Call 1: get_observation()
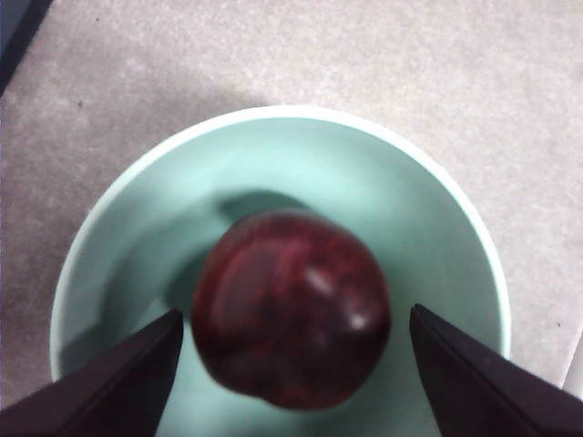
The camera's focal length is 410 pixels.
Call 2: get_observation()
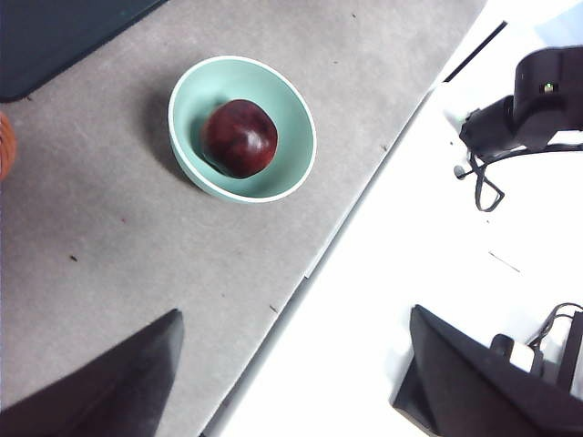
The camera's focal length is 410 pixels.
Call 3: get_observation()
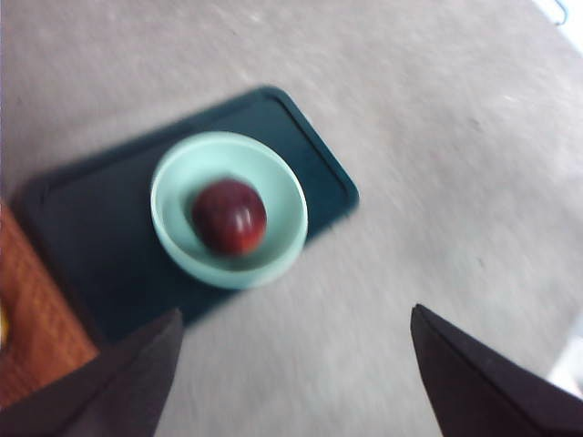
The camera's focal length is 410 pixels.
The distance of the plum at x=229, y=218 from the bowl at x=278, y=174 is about 6.4 cm.
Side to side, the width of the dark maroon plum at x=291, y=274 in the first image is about 5.5 cm.
